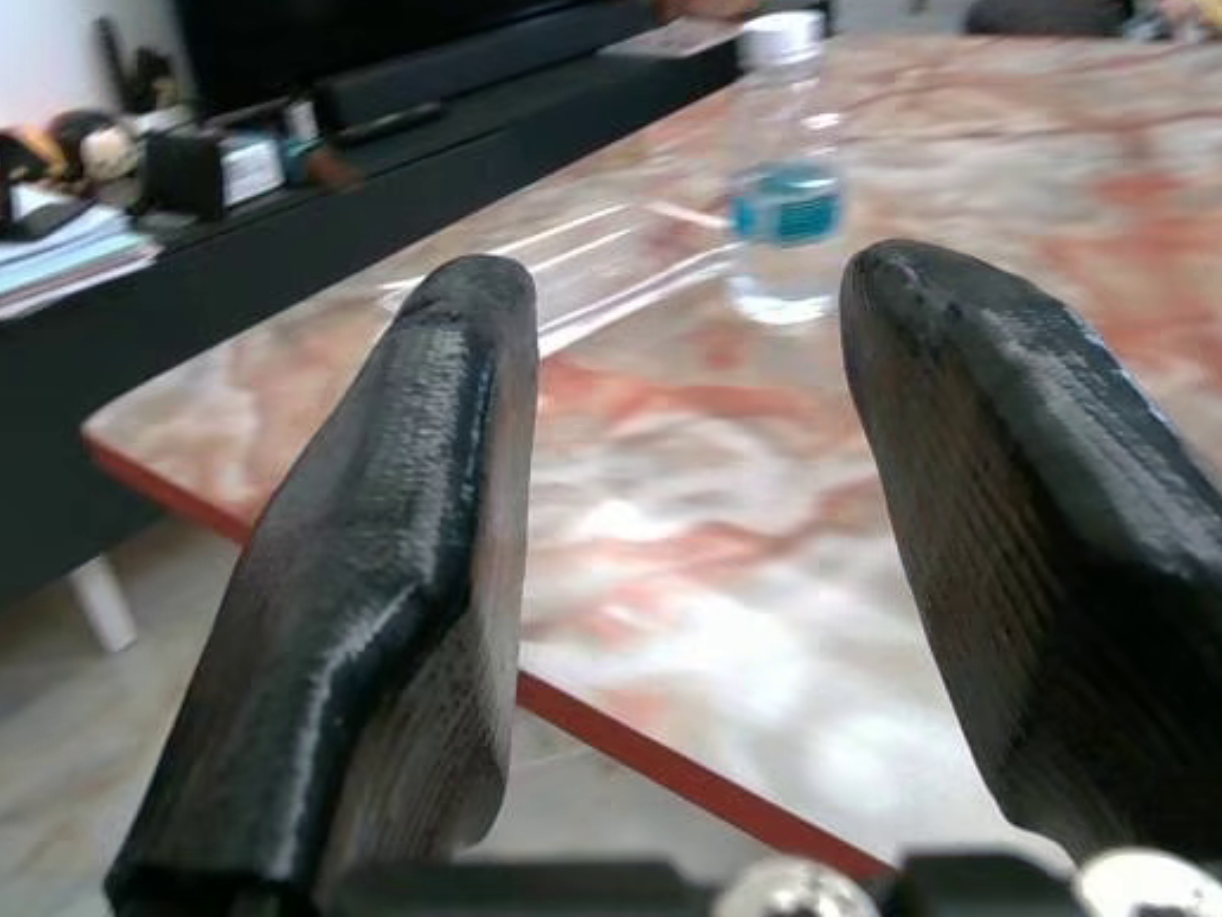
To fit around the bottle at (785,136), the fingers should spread 5 cm.
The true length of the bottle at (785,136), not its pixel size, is 14 cm.
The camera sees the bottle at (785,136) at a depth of 42 cm.
